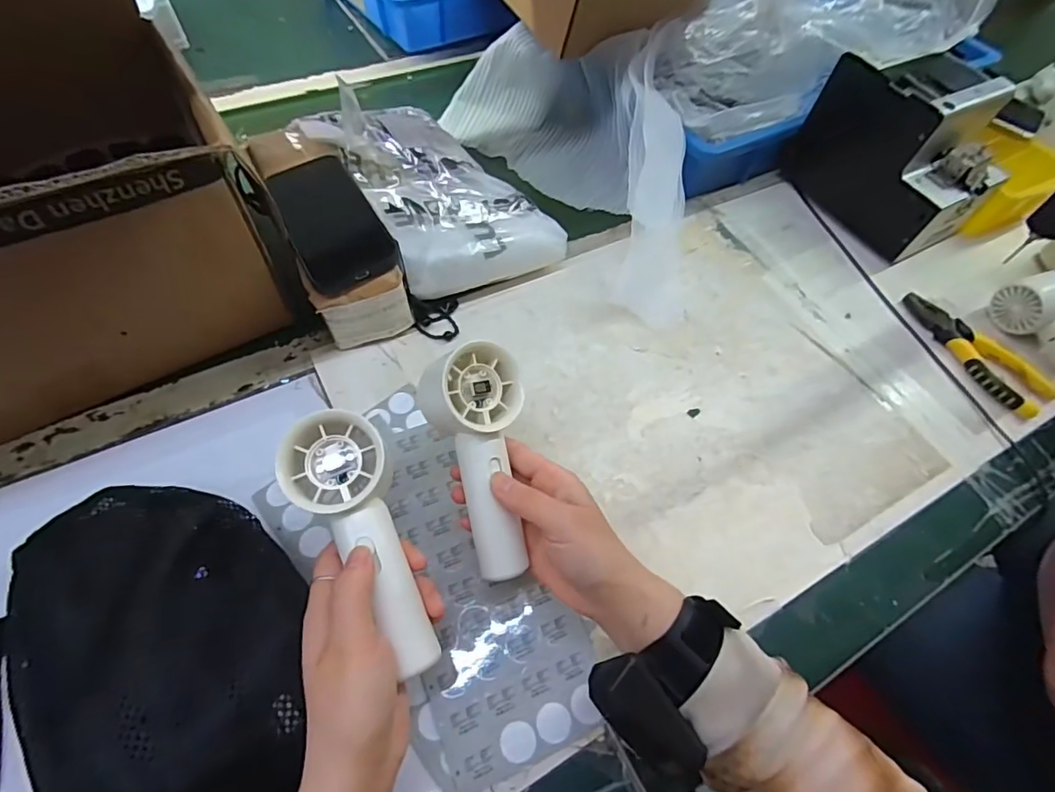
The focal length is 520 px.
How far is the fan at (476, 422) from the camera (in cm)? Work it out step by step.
Opposite edges: (447, 353), (527, 570)
Physical size ≈ 14.7 cm
Size in the image = √((527 - 447)² + (570 - 353)²) = 231 px
Depth = focal length · physical size / size in the image = 520 · 14.7 / 231 = 33.1 cm
